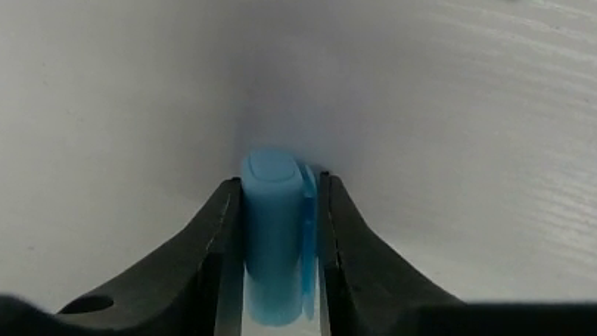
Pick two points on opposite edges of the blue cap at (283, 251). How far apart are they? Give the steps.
Actual size ≈ 4.5 cm
Edge pixels: (278, 150), (287, 325)
Apparent size = √((287 - 278)² + (325 - 150)²) = 175 px
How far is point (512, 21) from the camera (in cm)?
12.9
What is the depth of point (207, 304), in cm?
8.3
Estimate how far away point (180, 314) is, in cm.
7.0
